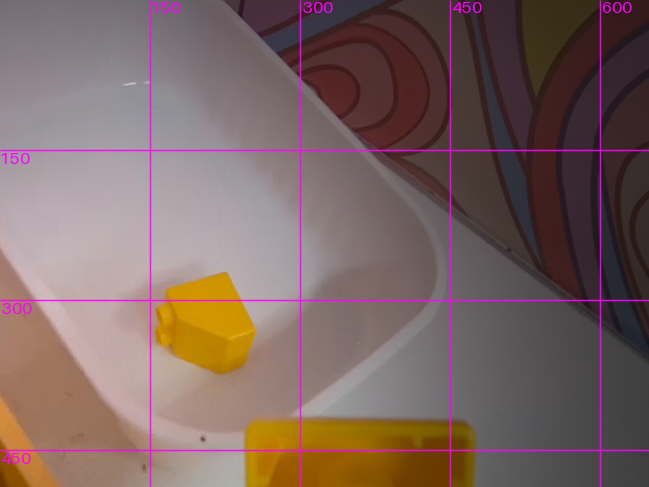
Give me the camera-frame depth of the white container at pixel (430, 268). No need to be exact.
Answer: I'd say 0.24m.
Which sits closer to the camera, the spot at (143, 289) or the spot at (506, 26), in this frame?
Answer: The spot at (143, 289) is nearer.
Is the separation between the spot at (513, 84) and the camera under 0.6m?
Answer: yep
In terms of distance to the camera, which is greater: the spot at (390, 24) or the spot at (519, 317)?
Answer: Looks like the spot at (390, 24).
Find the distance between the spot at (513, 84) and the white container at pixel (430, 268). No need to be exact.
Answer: I get 0.19m.
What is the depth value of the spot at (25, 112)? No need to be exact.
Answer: Approximately 0.30m.
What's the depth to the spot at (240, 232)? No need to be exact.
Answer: 0.30m.
